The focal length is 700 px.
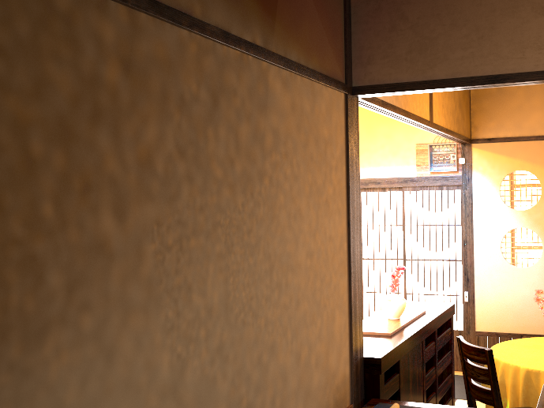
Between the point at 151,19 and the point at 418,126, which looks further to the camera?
the point at 418,126

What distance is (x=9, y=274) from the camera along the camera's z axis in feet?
5.46

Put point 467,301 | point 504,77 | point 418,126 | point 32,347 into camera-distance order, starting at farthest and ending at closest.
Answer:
point 467,301 → point 418,126 → point 504,77 → point 32,347

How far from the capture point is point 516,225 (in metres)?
7.17

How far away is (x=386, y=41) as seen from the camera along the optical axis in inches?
148

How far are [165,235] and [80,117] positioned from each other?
1.66 ft

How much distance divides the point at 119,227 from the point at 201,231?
0.45 metres

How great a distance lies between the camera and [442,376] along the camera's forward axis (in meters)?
5.83

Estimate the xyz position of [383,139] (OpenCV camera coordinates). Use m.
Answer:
(1.25, -0.73, 7.79)

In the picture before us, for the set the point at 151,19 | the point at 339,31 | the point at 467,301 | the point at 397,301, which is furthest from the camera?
the point at 467,301

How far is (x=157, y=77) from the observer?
7.24 feet

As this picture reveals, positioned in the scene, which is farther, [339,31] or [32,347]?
[339,31]

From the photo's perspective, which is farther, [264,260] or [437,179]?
[437,179]

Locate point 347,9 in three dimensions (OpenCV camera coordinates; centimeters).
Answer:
(42, -107, 381)

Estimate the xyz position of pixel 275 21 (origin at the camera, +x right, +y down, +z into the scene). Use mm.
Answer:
(18, -783, 3001)

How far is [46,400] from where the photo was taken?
176 centimetres

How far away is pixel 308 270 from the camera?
3.28 meters

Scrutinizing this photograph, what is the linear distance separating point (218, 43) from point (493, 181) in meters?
5.36

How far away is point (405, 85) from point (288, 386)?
1.70 metres

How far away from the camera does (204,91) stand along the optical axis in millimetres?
2460

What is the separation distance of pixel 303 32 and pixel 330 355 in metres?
1.59

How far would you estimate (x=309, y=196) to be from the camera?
331cm

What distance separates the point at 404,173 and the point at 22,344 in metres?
6.36
